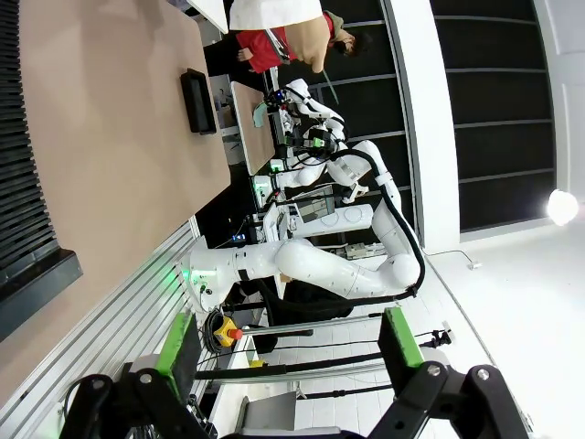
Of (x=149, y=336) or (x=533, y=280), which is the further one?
(x=533, y=280)

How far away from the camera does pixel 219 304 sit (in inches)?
41.61

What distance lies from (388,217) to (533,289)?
367.5 cm

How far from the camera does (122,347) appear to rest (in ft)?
2.066

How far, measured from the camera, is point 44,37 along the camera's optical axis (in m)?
0.307

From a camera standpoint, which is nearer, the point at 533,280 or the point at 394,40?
the point at 533,280

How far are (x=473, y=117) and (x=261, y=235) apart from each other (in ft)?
13.411

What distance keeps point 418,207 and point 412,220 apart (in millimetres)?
296

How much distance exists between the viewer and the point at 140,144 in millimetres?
575

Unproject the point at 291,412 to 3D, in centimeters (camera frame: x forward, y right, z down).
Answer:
(99.3, -0.3, 63.0)

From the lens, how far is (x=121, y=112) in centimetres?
51.3

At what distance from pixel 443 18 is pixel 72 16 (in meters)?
5.155

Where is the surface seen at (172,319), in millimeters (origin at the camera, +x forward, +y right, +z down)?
(870, -339, 269)

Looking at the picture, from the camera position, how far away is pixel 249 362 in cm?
129.2

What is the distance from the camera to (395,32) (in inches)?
154.33

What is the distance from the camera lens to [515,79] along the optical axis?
4.078 m

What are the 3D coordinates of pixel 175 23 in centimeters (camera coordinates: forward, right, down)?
(76.8, -32.7, -56.2)

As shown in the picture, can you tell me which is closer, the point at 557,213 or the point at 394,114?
the point at 557,213

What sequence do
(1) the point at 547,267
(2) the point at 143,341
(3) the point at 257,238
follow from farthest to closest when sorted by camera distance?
(1) the point at 547,267 > (3) the point at 257,238 > (2) the point at 143,341

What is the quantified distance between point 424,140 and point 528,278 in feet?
7.937

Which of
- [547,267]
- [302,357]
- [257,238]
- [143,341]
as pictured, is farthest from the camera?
[547,267]

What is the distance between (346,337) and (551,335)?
2.322 m

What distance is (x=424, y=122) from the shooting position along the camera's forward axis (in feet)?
14.033
